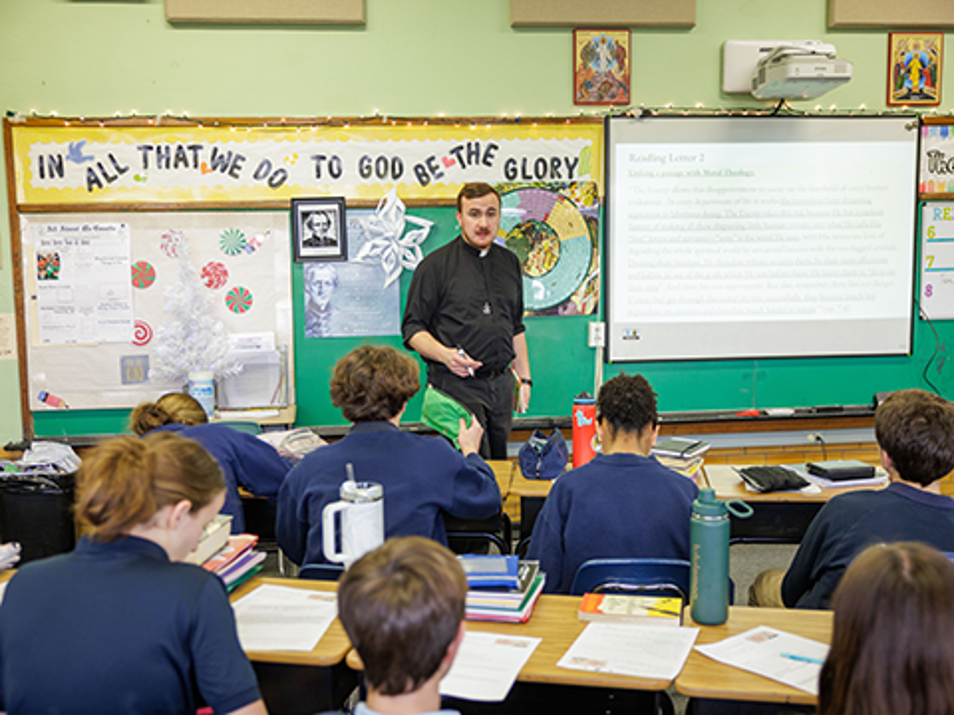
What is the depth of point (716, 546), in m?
1.575
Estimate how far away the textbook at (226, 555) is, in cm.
183.5
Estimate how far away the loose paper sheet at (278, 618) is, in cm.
163.4
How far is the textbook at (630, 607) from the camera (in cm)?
163.8
